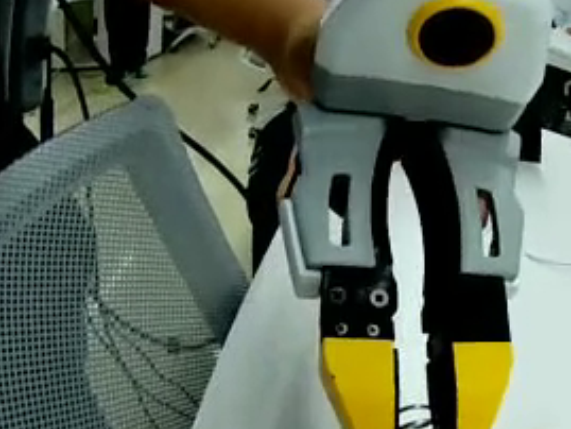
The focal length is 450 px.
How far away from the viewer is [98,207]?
0.265m

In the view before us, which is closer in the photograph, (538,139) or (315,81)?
(315,81)

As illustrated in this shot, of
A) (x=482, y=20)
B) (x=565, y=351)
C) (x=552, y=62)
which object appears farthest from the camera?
(x=552, y=62)

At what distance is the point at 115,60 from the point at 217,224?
302.9 centimetres

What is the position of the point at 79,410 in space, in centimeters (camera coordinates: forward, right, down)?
(24.2, -13.8, 10.9)

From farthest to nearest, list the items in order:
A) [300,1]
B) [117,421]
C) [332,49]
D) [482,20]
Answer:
[117,421] > [300,1] > [332,49] > [482,20]

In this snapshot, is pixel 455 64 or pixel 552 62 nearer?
pixel 455 64

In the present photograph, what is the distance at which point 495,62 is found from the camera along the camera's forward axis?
12.5 centimetres

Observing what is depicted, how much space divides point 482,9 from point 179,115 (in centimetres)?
266.2

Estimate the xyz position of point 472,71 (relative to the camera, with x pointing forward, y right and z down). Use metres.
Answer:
(0.130, 0.056, -0.048)

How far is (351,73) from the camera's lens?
5.48 inches

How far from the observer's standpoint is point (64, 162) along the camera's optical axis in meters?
0.240

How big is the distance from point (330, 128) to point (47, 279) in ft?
0.608

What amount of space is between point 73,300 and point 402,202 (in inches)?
12.97

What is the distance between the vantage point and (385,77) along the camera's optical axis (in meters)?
0.139

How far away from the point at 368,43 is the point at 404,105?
3.0cm

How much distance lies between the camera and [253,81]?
10.267 feet

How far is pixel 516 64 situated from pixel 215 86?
10.228 feet

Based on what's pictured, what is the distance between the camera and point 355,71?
0.454 ft

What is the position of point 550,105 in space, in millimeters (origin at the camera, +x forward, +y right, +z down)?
(2043, 1342, -649)

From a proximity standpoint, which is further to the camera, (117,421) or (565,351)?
(565,351)

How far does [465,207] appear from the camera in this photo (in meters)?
0.141

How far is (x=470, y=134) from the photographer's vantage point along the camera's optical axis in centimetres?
15.4
